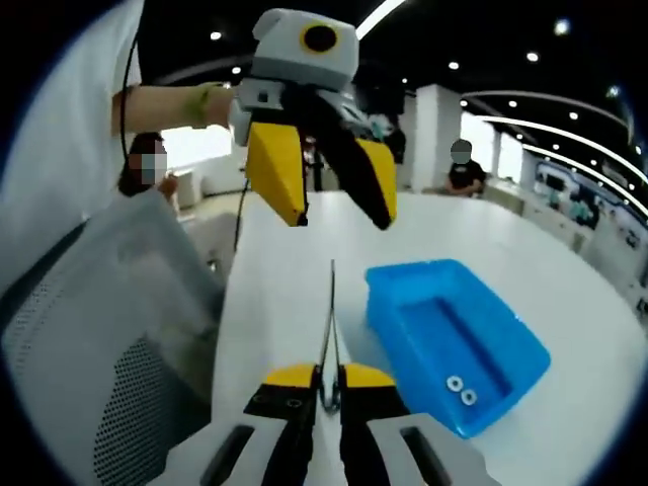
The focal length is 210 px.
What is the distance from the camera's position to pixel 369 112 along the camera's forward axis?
1421 mm

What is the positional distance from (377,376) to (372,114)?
6.162 feet

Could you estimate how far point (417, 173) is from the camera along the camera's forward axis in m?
3.650

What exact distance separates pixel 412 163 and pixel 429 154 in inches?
24.27

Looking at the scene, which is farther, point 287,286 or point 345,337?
point 287,286

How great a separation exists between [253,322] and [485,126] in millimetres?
5833

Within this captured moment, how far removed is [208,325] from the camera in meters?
0.203

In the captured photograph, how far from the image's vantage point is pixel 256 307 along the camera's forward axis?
0.226 m

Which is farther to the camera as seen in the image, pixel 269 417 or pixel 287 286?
pixel 287 286

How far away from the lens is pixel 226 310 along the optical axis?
0.216 m

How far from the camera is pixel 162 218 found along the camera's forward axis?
0.182 metres

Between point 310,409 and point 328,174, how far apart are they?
9.049ft

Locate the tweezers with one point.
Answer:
(329, 324)

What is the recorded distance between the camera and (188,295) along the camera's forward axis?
0.637 feet

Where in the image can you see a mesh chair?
[112, 345]

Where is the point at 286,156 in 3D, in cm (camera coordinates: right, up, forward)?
(-1.7, 4.2, 8.0)

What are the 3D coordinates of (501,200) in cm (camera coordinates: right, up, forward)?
(259.1, 85.5, 231.9)

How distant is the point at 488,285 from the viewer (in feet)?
0.869

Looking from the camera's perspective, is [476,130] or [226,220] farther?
[476,130]
